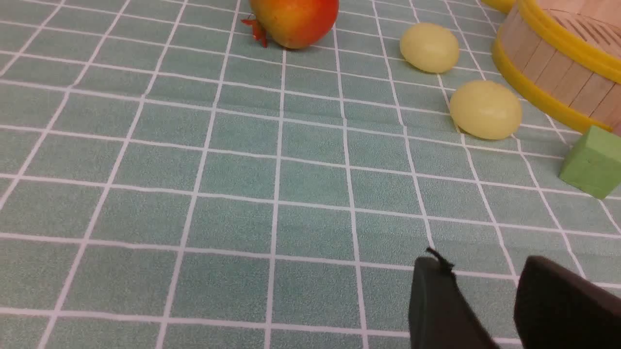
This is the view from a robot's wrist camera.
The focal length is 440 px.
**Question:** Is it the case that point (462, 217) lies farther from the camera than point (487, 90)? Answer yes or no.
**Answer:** No.

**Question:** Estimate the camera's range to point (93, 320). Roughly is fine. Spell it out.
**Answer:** Twenty centimetres.

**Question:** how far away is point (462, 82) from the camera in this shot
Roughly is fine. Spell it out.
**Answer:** Forty-one centimetres.

